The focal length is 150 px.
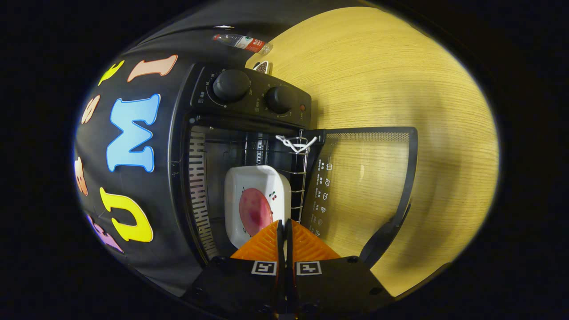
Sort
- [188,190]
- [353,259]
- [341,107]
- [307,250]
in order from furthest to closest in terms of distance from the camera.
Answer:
[341,107] > [188,190] > [307,250] > [353,259]

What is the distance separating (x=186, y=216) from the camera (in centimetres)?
10.6

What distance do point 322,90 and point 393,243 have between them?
27.3cm

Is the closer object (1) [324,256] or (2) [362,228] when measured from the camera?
(1) [324,256]

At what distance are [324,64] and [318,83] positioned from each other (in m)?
0.05

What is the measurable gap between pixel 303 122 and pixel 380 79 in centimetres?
13.3

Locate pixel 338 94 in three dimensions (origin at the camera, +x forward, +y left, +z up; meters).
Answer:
(0.178, -0.072, 0.117)

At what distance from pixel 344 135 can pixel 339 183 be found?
0.07 meters

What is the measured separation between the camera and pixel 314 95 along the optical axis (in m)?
0.21

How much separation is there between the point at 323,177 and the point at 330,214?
0.06 meters

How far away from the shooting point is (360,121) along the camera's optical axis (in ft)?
0.53

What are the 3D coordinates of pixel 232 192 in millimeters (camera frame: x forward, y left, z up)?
(229, 93, -52)

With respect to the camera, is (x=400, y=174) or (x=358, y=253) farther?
(x=358, y=253)

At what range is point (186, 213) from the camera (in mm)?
107

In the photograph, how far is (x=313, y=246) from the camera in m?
0.09

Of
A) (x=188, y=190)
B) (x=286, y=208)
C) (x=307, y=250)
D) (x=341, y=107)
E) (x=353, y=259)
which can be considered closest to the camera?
(x=353, y=259)

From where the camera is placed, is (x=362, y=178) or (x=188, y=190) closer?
(x=188, y=190)

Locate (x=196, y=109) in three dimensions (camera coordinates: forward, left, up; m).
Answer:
(0.098, 0.078, 0.055)

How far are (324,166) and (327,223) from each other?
0.10m

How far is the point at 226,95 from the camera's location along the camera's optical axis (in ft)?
0.35

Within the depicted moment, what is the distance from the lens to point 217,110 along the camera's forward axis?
11.0cm

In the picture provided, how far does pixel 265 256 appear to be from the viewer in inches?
3.12

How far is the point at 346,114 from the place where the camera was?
17.3cm
